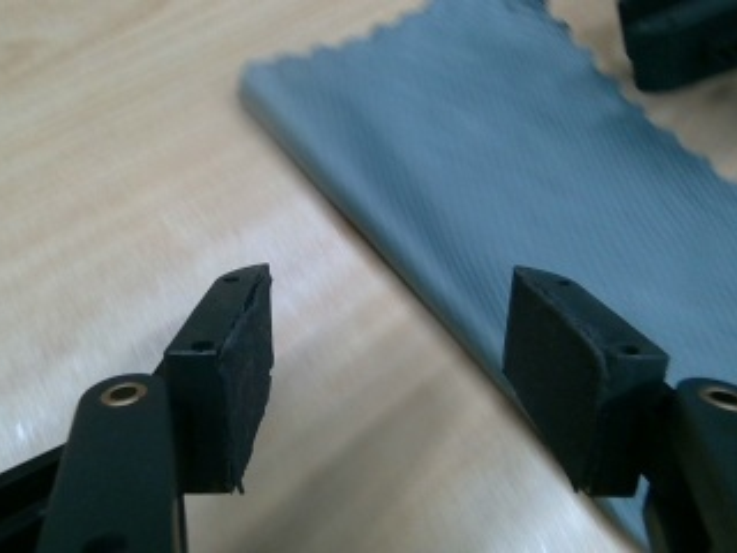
Q1. I want to know how far the point at column 648, row 238 is from the camera.
a: 16 centimetres b: 6 centimetres c: 4 centimetres d: 10 centimetres
A1. a

Q2. How far does the point at column 102, row 415 sit from the point at column 530, row 445?
a: 6 centimetres b: 10 centimetres c: 4 centimetres d: 3 centimetres
A2. b

Q3. Is the point at column 431, row 231 more remote from the camera than the point at column 1, row 286?
a: No b: Yes
A3. b

